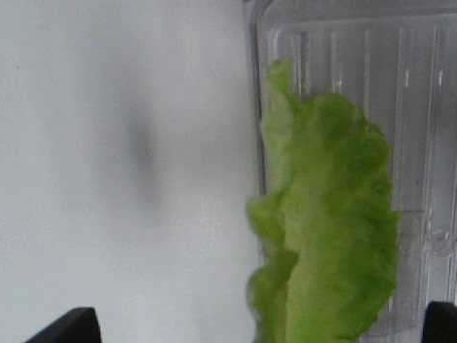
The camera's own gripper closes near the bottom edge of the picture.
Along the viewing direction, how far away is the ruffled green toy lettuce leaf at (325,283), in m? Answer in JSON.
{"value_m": 0.167}
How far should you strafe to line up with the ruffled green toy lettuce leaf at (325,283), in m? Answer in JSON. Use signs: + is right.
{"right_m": 0.024}
